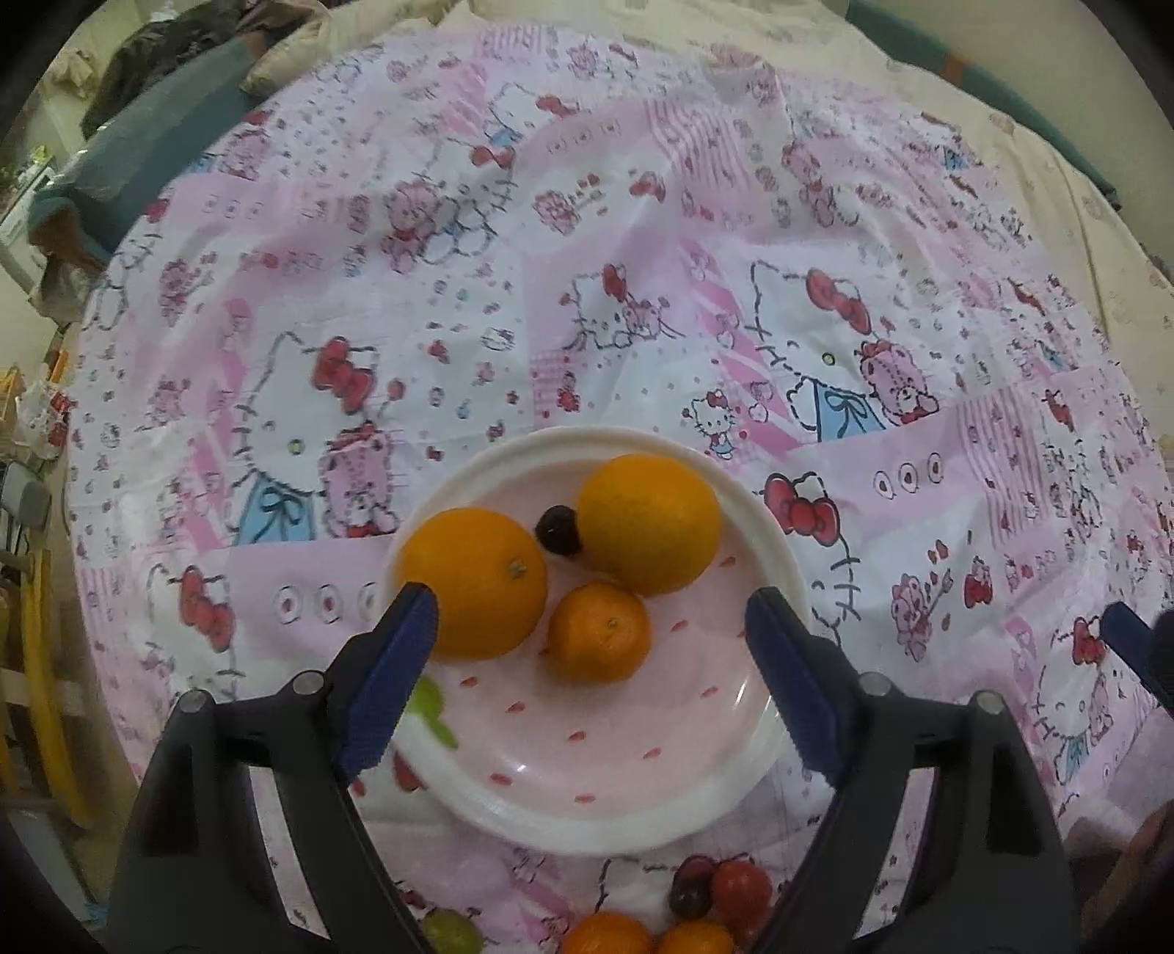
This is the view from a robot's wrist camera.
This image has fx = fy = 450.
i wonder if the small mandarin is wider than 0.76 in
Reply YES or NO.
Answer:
YES
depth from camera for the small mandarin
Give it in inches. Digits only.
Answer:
6.9
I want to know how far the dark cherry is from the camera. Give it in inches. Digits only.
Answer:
8.1
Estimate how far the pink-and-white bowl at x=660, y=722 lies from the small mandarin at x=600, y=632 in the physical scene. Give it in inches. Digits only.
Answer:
2.4
